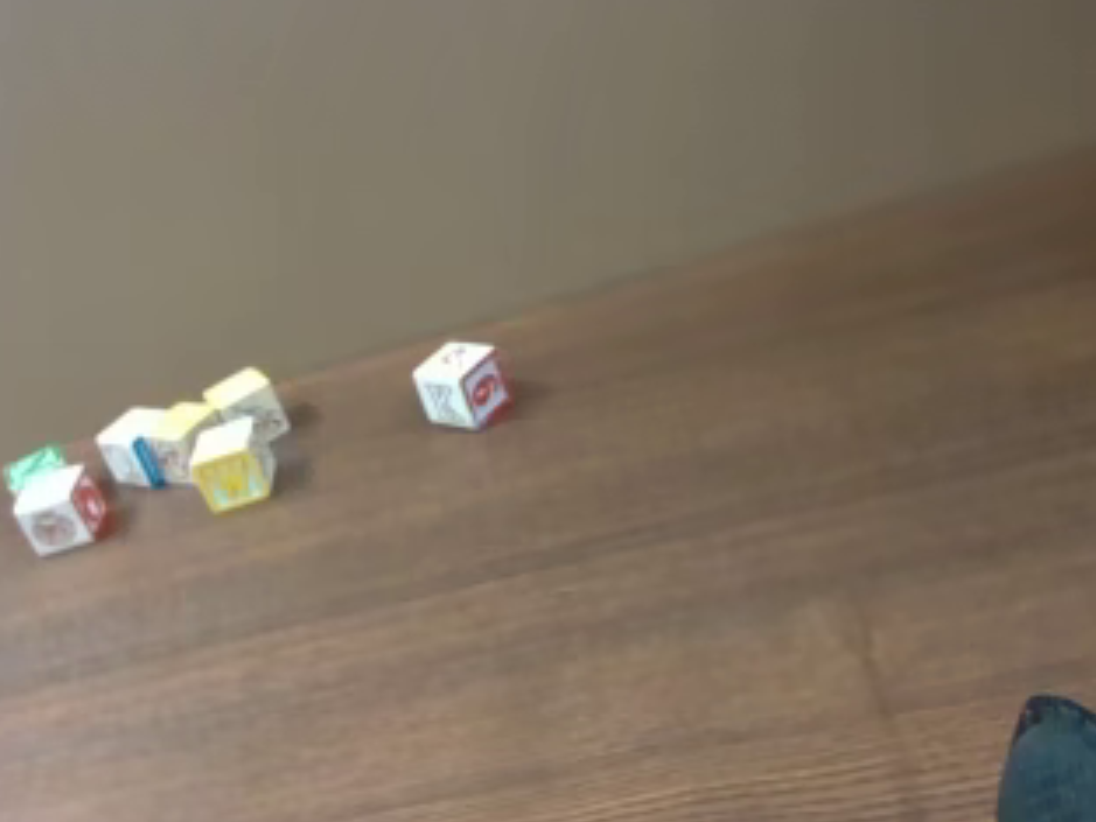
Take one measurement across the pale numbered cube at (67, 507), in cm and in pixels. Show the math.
True size ≈ 4.0 cm
Opposite edges: (17, 522), (101, 498)
Apparent size = √((101 - 17)² + (522 - 498)²) = 87 px
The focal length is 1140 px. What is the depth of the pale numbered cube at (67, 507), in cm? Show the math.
Distance from the camera = focal length · true size / apparent size = 1140 · 4.0 / 87 = 52.4 cm
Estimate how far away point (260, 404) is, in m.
0.583
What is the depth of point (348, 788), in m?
0.357
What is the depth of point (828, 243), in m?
0.597
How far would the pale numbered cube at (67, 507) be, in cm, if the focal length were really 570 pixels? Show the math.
Distance from the camera = focal length · true size / apparent size = 570 · 4.0 / 87 = 26.2 cm
